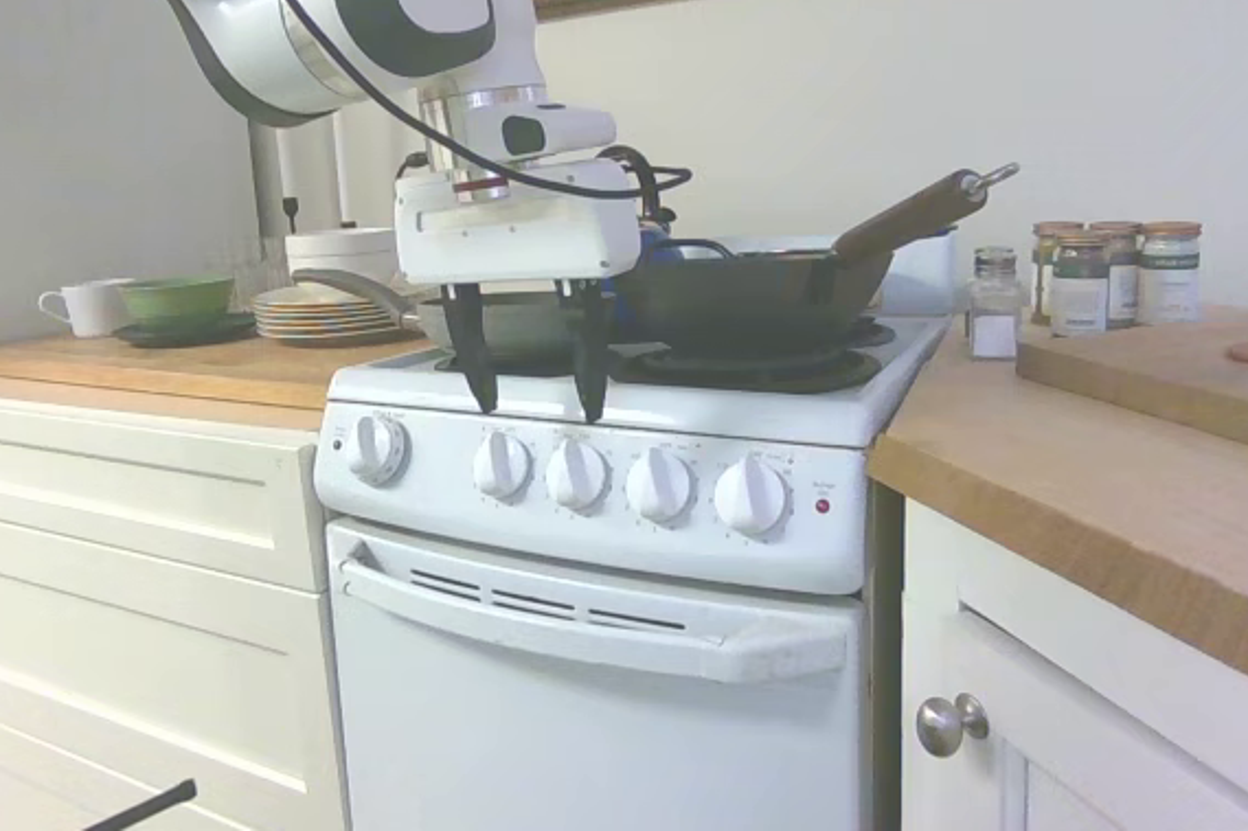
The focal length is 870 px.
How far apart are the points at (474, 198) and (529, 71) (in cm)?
9.2
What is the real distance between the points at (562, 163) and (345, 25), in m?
0.144
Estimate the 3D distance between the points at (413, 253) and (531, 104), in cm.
15.2
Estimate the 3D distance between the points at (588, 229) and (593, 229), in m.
0.005
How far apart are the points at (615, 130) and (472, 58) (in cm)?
10.2
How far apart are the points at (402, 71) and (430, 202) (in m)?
0.147
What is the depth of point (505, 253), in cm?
58.0
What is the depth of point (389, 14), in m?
0.457
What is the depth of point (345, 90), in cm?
50.1
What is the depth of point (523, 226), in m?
0.566
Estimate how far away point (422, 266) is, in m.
0.633
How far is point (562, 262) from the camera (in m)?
0.552
